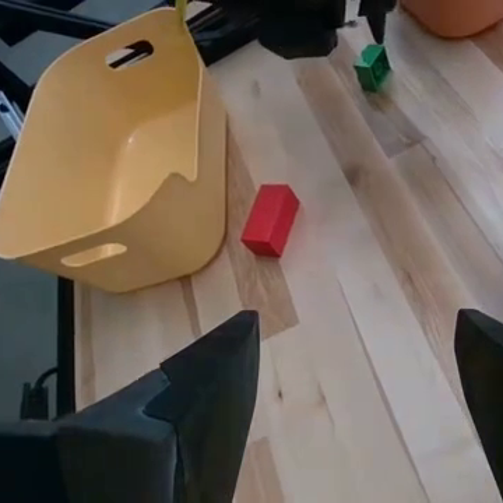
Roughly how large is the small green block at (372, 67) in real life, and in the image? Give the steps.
Physical span ≈ 4.4 cm
Endpoints: (366, 47), (379, 90)
Apparent span = sqrt((379 - 366)^2 + (90 - 47)^2) = 45 px
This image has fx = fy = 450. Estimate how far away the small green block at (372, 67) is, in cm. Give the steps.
Depth = focal length * physical span / apparent span = 450 * 4.4 / 45 = 44.0 cm
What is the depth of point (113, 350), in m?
0.439
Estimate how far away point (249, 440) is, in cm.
34.9
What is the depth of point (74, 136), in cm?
50.3
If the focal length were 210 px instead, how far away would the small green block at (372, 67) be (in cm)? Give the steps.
Depth = focal length * physical span / apparent span = 210 * 4.4 / 45 = 20.5 cm
